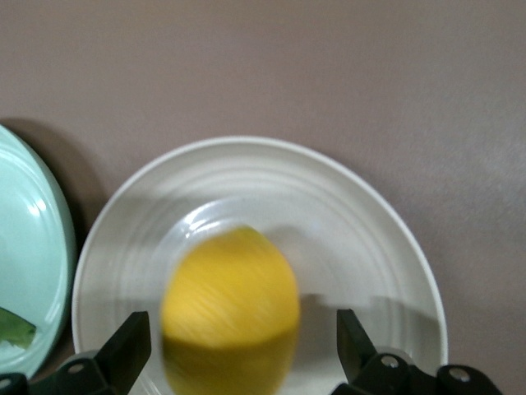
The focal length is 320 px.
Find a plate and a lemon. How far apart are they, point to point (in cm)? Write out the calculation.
Plate: at (37, 236), depth ≈ 21.2 cm
Lemon: at (231, 304), depth ≈ 13.1 cm
Gap in the image plane ≈ 14.0 cm
Depth gap = 21.2 - 13.1 = 8.1 cm
Total distance = √(gap in the image plane² + depth gap²) = √(14.0² + 8.1²) = 16.2 cm
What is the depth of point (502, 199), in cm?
15.7
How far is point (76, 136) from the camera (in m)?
0.215
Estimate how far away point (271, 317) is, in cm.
13.5
